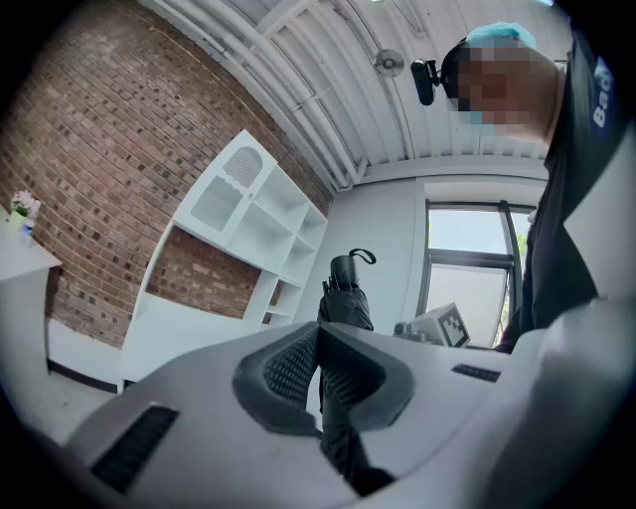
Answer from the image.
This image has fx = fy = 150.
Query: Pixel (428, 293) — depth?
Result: Its depth is about 1.18 m.
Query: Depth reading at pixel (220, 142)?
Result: The camera is 0.84 m from pixel (220, 142).
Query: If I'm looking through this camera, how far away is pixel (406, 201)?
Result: 1.41 m or so.
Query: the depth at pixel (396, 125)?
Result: The depth is 1.20 m.
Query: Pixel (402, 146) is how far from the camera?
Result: Its depth is about 1.39 m.
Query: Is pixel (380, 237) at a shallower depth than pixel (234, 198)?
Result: no
